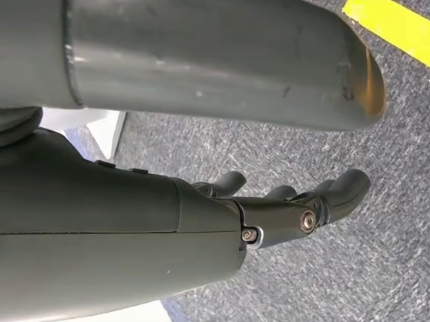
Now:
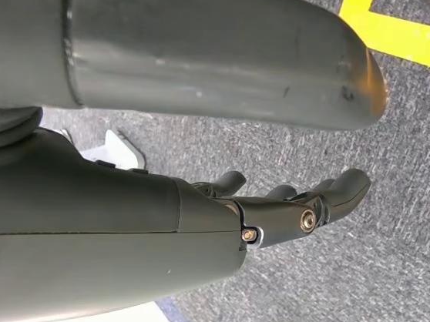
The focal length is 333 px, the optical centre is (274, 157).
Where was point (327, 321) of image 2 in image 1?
[280, 282]
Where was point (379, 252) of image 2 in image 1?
[341, 231]
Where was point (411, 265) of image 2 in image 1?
[367, 248]
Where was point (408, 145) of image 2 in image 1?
[390, 138]
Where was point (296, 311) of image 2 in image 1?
[255, 268]
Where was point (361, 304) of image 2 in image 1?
[315, 273]
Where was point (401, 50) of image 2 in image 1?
[405, 43]
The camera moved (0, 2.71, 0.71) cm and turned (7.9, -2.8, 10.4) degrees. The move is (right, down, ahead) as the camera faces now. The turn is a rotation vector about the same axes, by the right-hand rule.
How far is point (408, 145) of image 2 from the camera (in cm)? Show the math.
Match in image 1: (390, 138)
Lens distortion: small
Without the rotation = (390, 138) rotated by (-7.9, 2.8, -10.4) degrees = (407, 161)
Shift in y = 161 - 145 = 16 px
Pixels from centre = 161 - 157 = 4 px
Depth = (focal length * move down - pixels from centre * move ahead) / shift = (333 * 2.71 - 4 * 0.71) / 16 = (902.43 - 2.84) / 16 = 899.59 / 16 = 56.2 cm
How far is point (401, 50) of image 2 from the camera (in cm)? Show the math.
Match in image 1: (405, 43)
Lens distortion: small
Without the rotation = (405, 43) rotated by (-7.9, 2.8, -10.4) degrees = (400, 68)
Shift in y = 68 - 50 = 18 px
Pixels from centre = 68 - 157 = -89 px
Depth = (focal length * move down - pixels from centre * move ahead) / shift = (333 * 2.71 - (-89) * 0.71) / 18 = (902.43 - (-63.19)) / 18 = 965.62 / 18 = 53.6 cm
